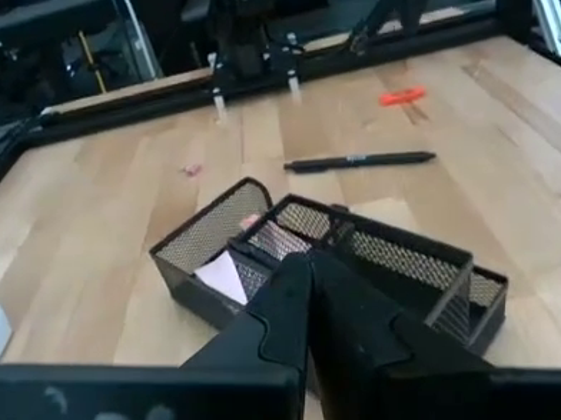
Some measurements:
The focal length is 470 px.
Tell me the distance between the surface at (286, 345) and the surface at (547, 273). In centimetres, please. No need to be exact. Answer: About 30 centimetres
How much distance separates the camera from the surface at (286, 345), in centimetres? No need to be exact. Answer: About 6 centimetres
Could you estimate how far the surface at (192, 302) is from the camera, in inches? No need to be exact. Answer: About 13 inches
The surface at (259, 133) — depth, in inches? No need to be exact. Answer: About 22 inches
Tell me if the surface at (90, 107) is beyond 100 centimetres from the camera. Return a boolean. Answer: False
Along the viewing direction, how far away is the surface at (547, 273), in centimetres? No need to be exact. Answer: About 31 centimetres
